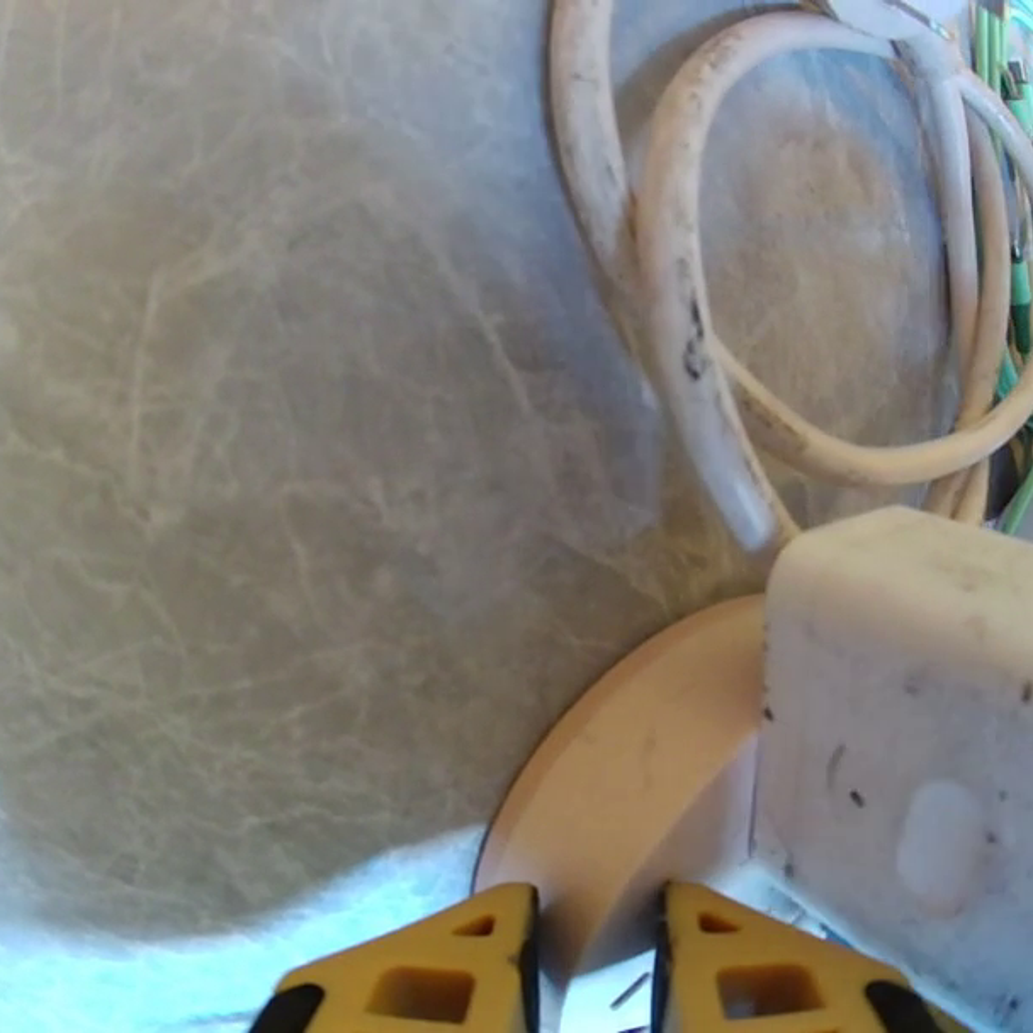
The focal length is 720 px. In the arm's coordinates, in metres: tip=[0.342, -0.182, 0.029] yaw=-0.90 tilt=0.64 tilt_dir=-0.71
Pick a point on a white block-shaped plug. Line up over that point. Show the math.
White block-shaped plug: at (982, 748)
Going straight down, the gripper lands at: (596, 895)
Offset right in the picture ≈ 0.017 m
Offset up in the picture ≈ 0.039 m
Picture right, in the arm's axes = (cos(yaw), sin(yaw)) = (cos(-0.90), sin(-0.90)) = (0.622, -0.783)
Picture up, in the arm's axes = (-sin(yaw), cos(yaw)) = (0.783, 0.622)
Move = offset right · picture right + offset up · picture up = 0.017 · (0.622, -0.783) + 0.039 · (0.783, 0.622) = (0.041, 0.011) m
New position = tip + move = (0.342, -0.182) + (0.041, 0.011) = (0.383, -0.171) m
Distance to move = √(0.041² + 0.011²) = 0.042 m
Lined up to begin with (within 0.02 m)? 0.042 ≥ 0.02, so no
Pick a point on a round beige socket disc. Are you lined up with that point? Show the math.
Round beige socket disc: at (643, 799)
Going straight down, the gripper lands at: (596, 895)
Offset right in the picture ≈ 0.005 m
Offset up in the picture ≈ 0.018 m
Picture right, in the arm's axes = (cos(yaw), sin(yaw)) = (cos(-0.90), sin(-0.90)) = (0.622, -0.783)
Picture up, in the arm's axes = (-sin(yaw), cos(yaw)) = (0.783, 0.622)
Move = offset right · picture right + offset up · picture up = 0.005 · (0.622, -0.783) + 0.018 · (0.783, 0.622) = (0.017, 0.007) m
New position = tip + move = (0.342, -0.182) + (0.017, 0.007) = (0.359, -0.175) m
Distance to move = √(0.017² + 0.007²) = 0.018 m
Lined up (within 0.02 m)? 0.018 < 0.02, so yes
